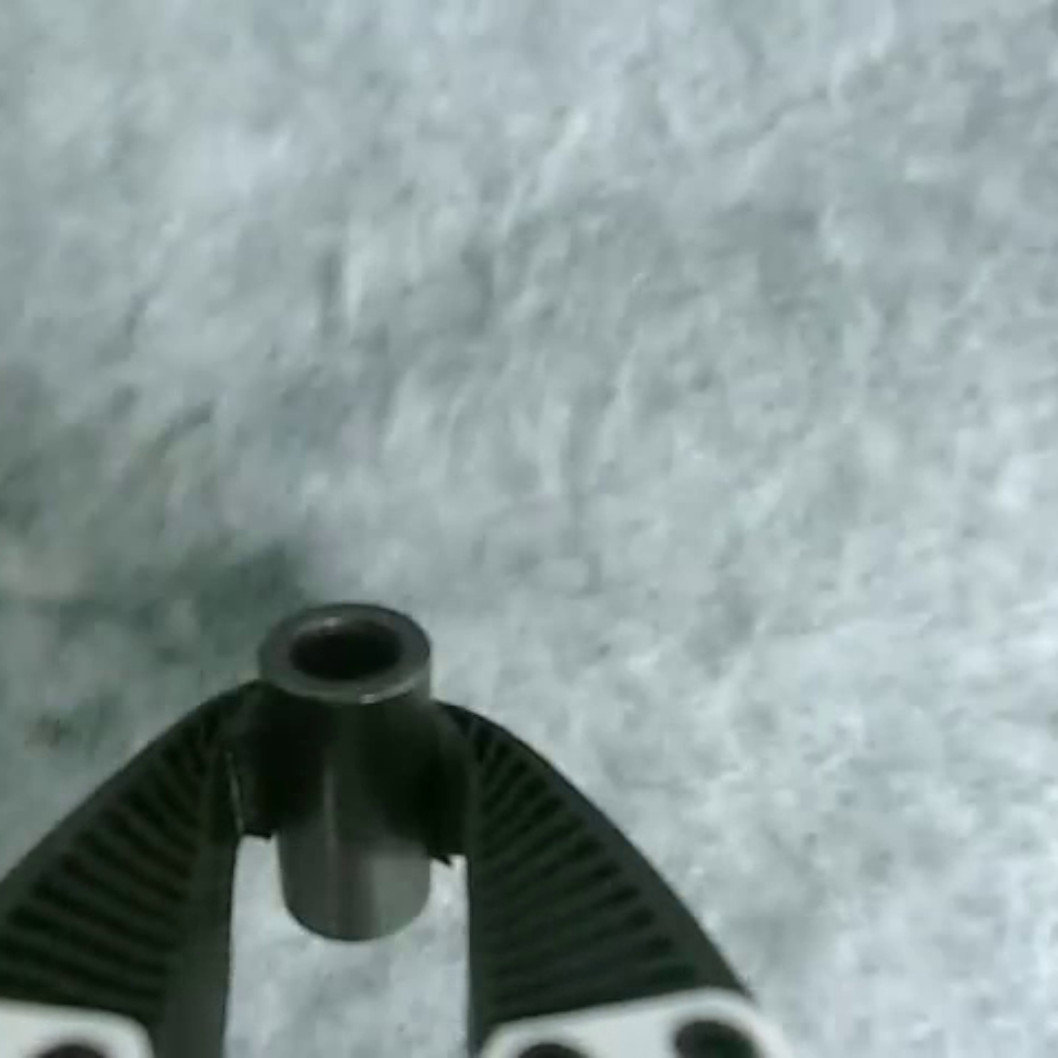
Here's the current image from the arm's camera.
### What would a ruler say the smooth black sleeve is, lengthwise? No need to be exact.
About 40 millimeters.

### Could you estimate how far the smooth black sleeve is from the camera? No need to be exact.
About 109 millimeters.

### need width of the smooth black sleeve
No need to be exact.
About 23 millimeters.

